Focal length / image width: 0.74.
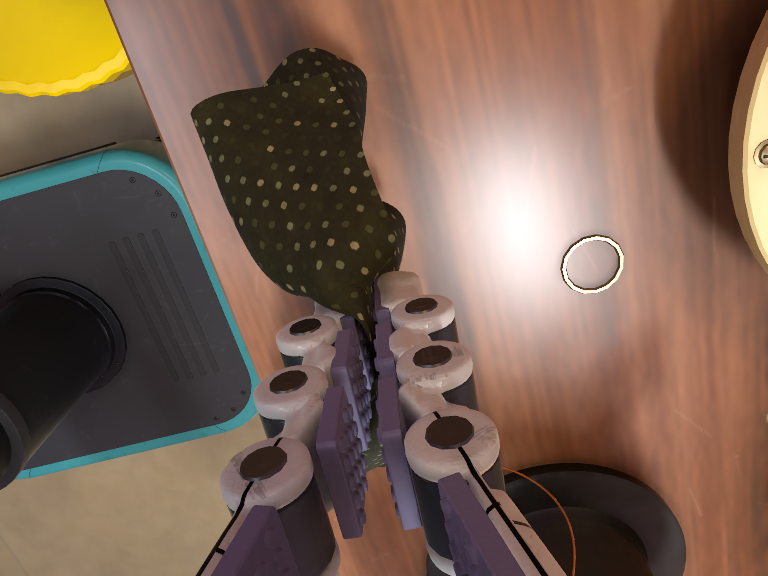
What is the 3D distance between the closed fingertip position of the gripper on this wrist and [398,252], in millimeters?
44

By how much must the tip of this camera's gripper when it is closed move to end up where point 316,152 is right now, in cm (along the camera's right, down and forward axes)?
(-1.6, -5.1, 0.6)

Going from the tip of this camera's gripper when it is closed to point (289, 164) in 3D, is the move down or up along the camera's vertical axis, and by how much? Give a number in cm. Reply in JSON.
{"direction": "up", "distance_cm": 4.7}

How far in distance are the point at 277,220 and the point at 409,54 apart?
10.3 centimetres

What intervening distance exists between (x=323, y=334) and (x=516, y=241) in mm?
136

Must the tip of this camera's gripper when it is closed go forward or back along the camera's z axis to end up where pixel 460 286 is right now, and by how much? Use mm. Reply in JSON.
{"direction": "forward", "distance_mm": 103}

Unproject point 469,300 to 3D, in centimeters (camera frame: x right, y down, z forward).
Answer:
(3.8, 0.6, 25.4)

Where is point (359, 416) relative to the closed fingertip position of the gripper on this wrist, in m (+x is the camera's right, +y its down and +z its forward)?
(-0.002, 0.014, -0.027)

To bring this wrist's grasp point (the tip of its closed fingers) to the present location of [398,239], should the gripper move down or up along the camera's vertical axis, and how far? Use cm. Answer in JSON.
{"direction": "up", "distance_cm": 3.0}

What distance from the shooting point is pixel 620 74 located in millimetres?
219

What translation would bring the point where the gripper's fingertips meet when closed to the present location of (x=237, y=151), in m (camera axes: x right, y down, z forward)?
(-0.039, -0.052, 0.013)

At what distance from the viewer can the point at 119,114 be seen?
968mm

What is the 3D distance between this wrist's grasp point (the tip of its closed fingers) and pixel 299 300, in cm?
11.0

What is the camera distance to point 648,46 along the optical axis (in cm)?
21.5

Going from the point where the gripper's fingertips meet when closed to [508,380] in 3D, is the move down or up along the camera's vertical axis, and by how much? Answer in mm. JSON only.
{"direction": "down", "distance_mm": 30}

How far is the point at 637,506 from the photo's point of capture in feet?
0.953

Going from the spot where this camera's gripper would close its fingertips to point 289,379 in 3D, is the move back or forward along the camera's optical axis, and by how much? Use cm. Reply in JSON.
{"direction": "back", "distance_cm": 3.5}

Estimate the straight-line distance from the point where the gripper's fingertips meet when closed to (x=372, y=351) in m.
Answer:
0.011

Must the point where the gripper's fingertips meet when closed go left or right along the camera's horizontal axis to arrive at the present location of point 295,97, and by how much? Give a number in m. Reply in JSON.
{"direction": "left", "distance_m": 0.024}

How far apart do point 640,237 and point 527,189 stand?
0.179 ft
